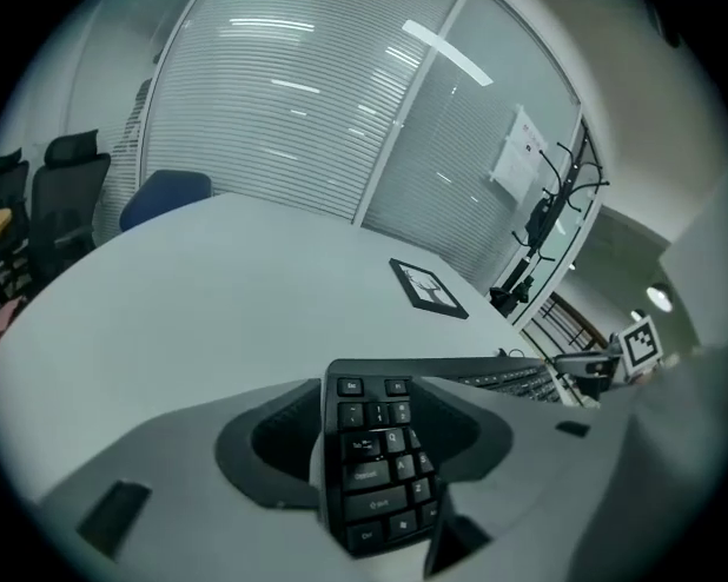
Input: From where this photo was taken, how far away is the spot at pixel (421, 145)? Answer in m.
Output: About 0.592 m.
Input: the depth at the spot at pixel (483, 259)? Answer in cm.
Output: About 99.1 cm.
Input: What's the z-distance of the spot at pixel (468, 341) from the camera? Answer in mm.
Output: About 304 mm.
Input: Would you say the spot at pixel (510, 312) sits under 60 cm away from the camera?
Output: No.
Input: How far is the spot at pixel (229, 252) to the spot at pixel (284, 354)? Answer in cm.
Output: About 21.2 cm.
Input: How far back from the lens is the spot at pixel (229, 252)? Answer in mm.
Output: About 249 mm.
